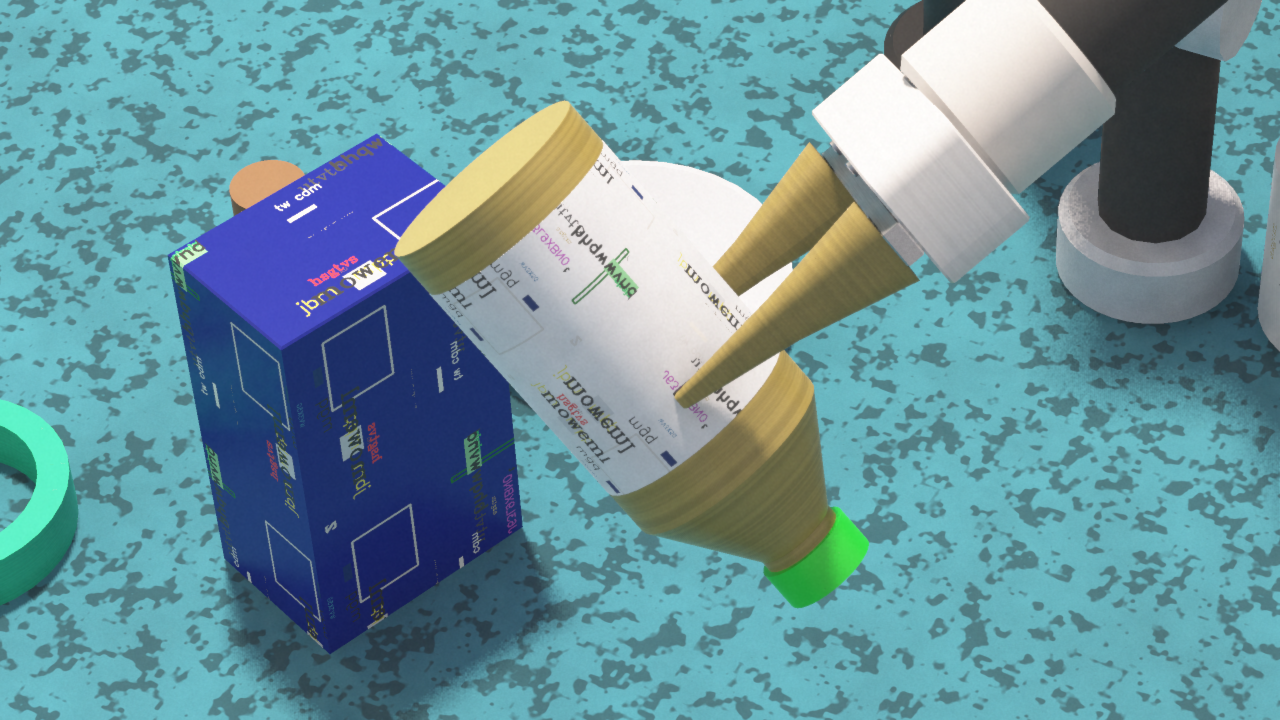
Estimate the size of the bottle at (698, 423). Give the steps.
Physical size ≈ 16.4 cm
Endpoints: (469, 164), (840, 583)
Apparent size = √((840 - 469)² + (583 - 164)²) = 560 px
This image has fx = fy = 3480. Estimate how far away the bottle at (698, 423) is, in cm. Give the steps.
Distance = focal length · physical size / apparent size = 3480 · 16.4 / 560 = 101.9 cm
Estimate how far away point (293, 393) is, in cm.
125.4
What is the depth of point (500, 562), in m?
1.39
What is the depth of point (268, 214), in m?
1.29
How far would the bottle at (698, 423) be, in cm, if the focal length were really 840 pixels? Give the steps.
Distance = focal length · physical size / apparent size = 840 · 16.4 / 560 = 24.6 cm
